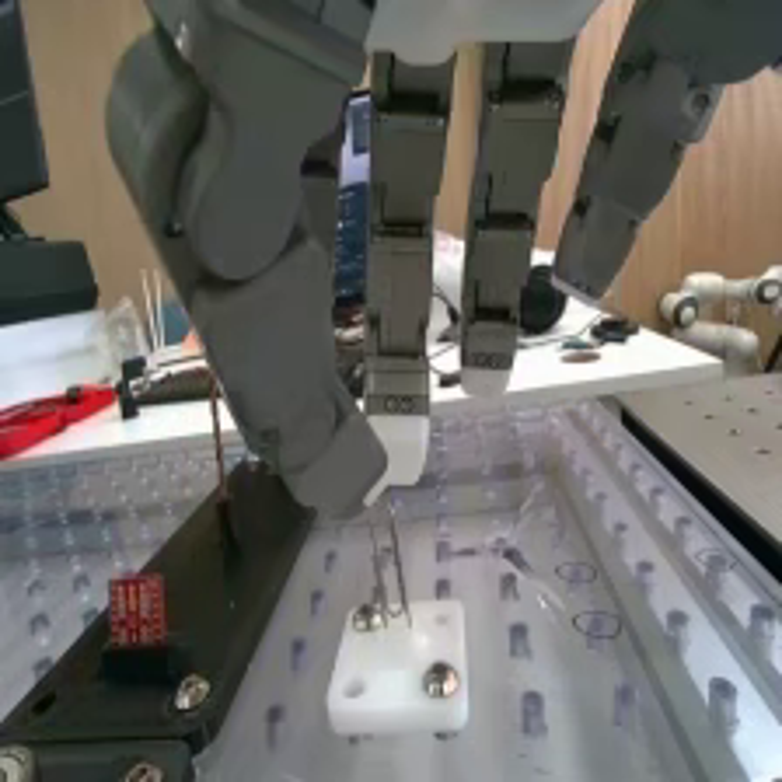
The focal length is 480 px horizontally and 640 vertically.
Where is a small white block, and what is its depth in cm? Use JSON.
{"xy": [396, 706], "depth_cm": 13.1}
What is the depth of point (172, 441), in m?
0.684
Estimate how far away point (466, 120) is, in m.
2.514
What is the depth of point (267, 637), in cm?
17.4
